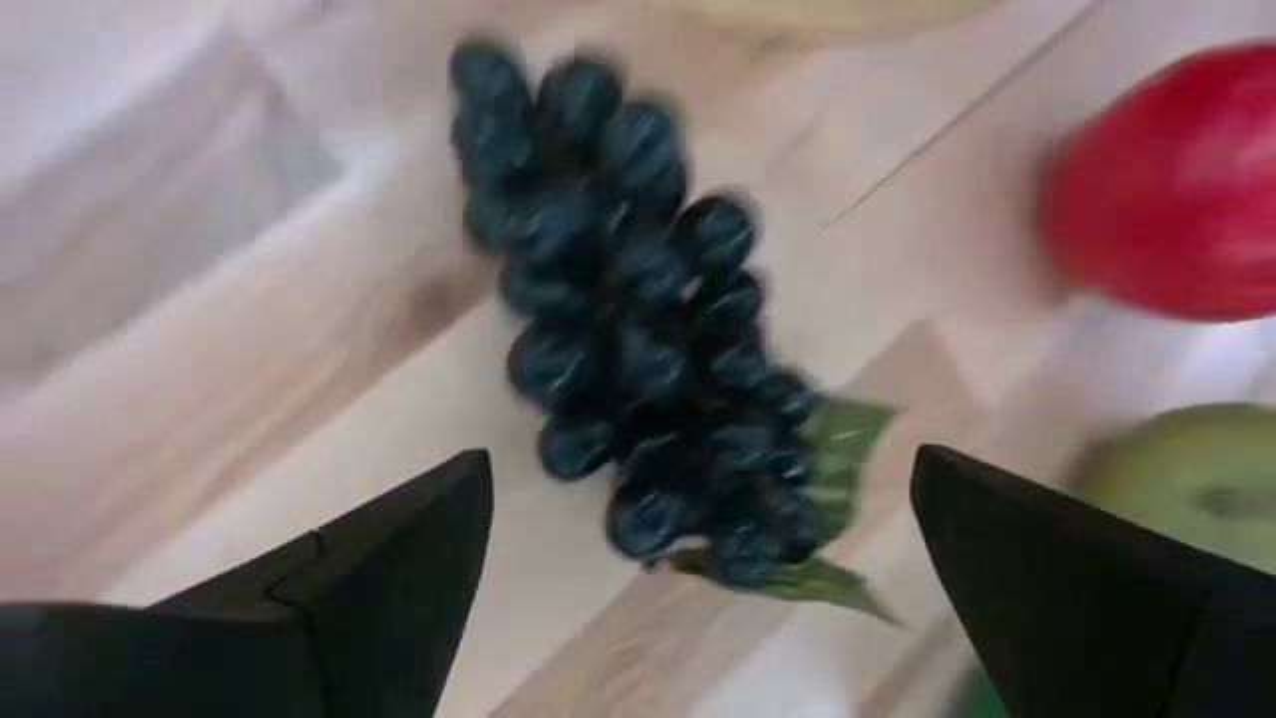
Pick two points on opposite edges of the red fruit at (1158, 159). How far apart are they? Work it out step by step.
True size ≈ 7.0 cm
Edges: (1158, 74), (1158, 312)
Size in pixels = 312 − 74 = 238 px
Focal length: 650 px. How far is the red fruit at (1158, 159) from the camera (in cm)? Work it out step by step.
Distance = focal length × true size / size in pixels = 650 × 7.0 / 238 = 19.1 cm
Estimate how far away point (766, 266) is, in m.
0.19
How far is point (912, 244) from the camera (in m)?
0.21
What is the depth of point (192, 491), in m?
0.15
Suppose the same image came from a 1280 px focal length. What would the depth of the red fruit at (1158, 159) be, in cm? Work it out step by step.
Distance = focal length × true size / size in pixels = 1280 × 7.0 / 238 = 37.6 cm
